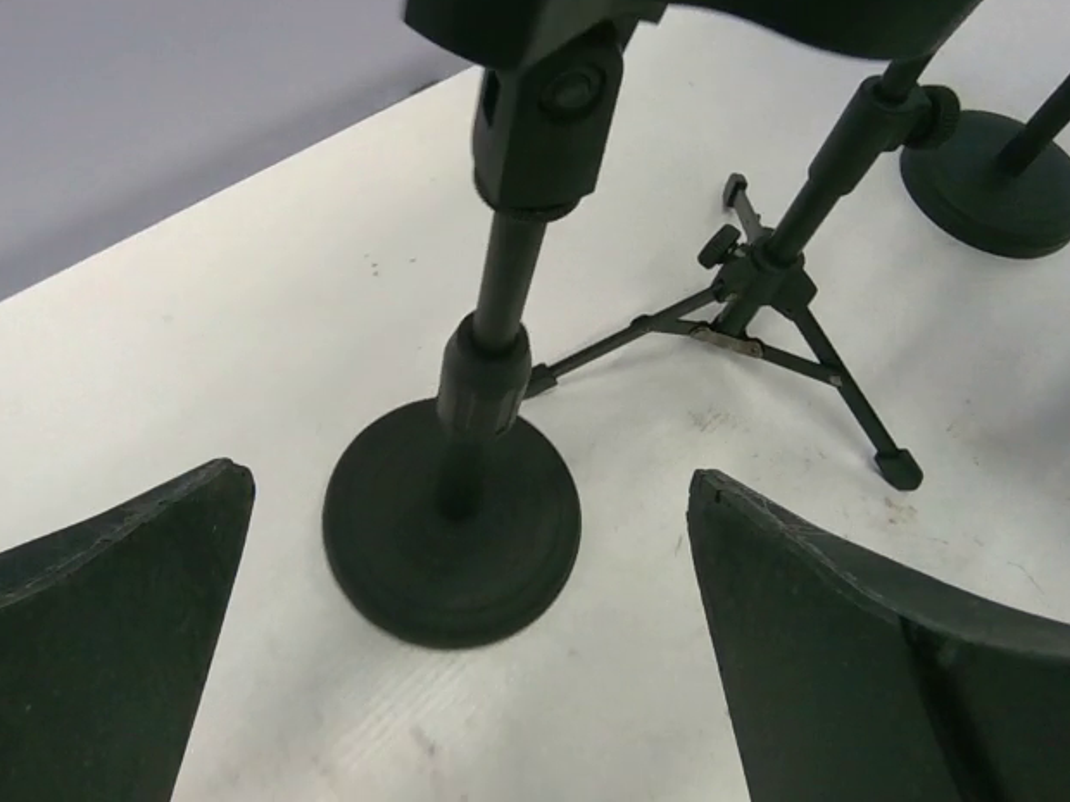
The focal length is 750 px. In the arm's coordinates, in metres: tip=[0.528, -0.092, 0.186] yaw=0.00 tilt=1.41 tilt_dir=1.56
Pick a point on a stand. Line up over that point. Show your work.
Stand: pixel (1000, 188)
Going straight down, the gripper lands at: (438, 653)
Error right in the picture ≈ 0.319 m
Error up in the picture ≈ 0.271 m
Picture right, in the arm's axes = (cos(yaw), sin(yaw)) = (cos(0.00), sin(0.00)) = (1.000, 0.000)
Picture up, in the arm's axes = (-sin(yaw), cos(yaw)) = (0.000, 1.000)
Move = error right × picture right + error up × picture up = 0.319 × (1.000, 0.000) + 0.271 × (0.000, 1.000) = (0.319, 0.271) m
New position = tip + move = (0.528, -0.092) + (0.319, 0.271) = (0.847, 0.179) m
Length of the move = √(0.319² + 0.271²) = 0.419 m
Lined up already (within 0.02 m)? 0.419 ≥ 0.02, so no
